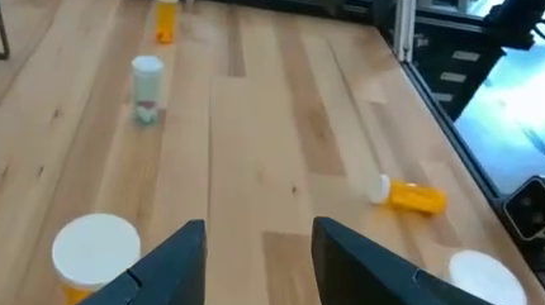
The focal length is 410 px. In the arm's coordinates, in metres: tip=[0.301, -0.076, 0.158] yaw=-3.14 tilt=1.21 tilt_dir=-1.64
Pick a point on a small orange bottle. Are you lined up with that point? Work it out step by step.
Small orange bottle: pixel (398, 194)
Spot straight below the gripper: below the picture
Offset right in the picture: about 0.176 m
Offset up in the picture: about 0.190 m
Picture right, in the arm's axes = (cos(yaw), sin(yaw)) = (cos(-3.14), sin(-3.14)) = (-1.000, -0.002)
Picture up, in the arm's axes = (-sin(yaw), cos(yaw)) = (0.002, -1.000)
Move = offset right * picture right + offset up * picture up = 0.176 * (-1.000, -0.002) + 0.190 * (0.002, -1.000) = (-0.176, -0.190) m
Target = tip + move = (0.301, -0.076) + (-0.176, -0.190) = (0.125, -0.266) m
Length of the move = sqrt((-0.176)^2 + (-0.190)^2) = 0.259 m
Lined up (within 0.02 m)? 0.259 >= 0.02, so no
